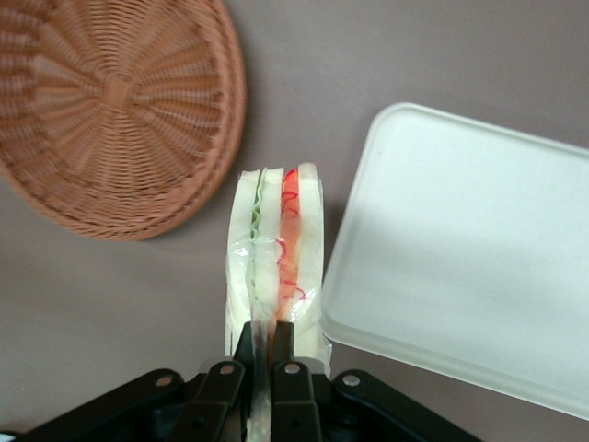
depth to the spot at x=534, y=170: 34.5 cm
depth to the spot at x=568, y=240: 35.5 cm
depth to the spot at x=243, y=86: 31.3 cm
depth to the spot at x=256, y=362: 13.6 cm
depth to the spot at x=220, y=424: 8.5 cm
